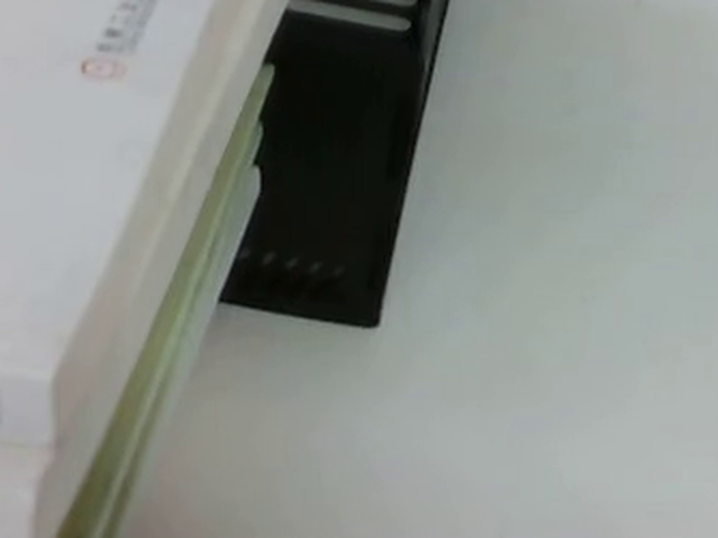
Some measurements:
[request] If I'm looking through this camera, how far away is pixel [106, 324]? Roughly is fine.
[reply] 0.18 m.
[request] Range to pixel [219, 138]? Roughly is fine.
[reply] 0.24 m.
[request] From the camera, how far is pixel [151, 33]? Roughly is fine.
[reply] 0.22 m.
[request] Roughly how far is pixel [286, 391] from pixel [219, 138] in the actual scene? Roughly is fine.
[reply] 0.12 m.
[request] Quick one: pixel [5, 346] or pixel [286, 391], which is farther out from the camera?
[reply] Pixel [286, 391].
[request] How far is pixel [144, 386] from where the picture was taken? Roughly is fine.
[reply] 0.23 m.
